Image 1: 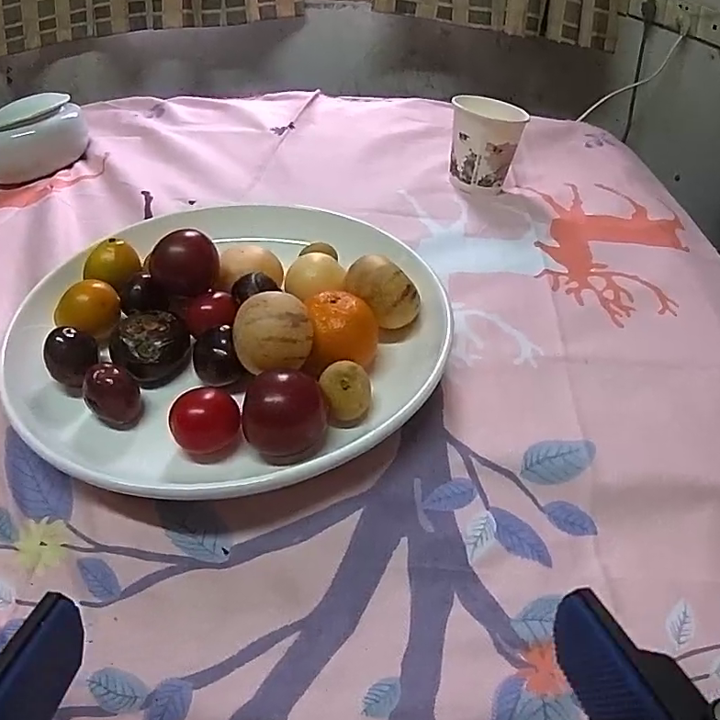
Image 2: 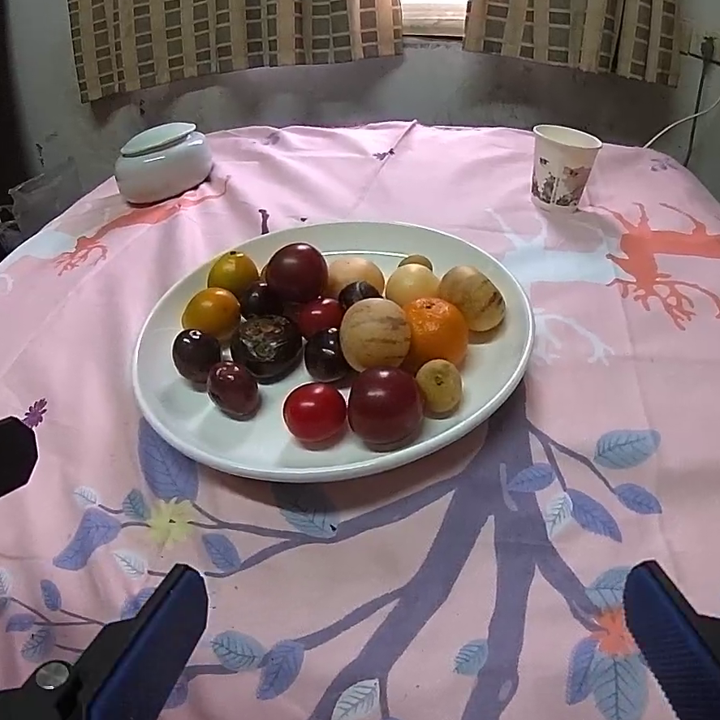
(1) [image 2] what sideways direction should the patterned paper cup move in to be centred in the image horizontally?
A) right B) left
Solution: B) left
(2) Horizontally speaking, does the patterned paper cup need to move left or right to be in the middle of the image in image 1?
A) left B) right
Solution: A) left
